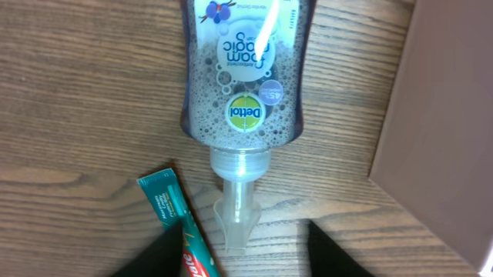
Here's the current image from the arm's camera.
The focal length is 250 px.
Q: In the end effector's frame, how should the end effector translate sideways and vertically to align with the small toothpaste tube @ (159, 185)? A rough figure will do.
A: Shift 7 cm to the left and 5 cm down.
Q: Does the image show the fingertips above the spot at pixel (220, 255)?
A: Yes.
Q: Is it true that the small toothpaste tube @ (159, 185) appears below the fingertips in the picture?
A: No.
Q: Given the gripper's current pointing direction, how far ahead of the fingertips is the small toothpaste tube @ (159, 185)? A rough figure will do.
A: About 9 cm.
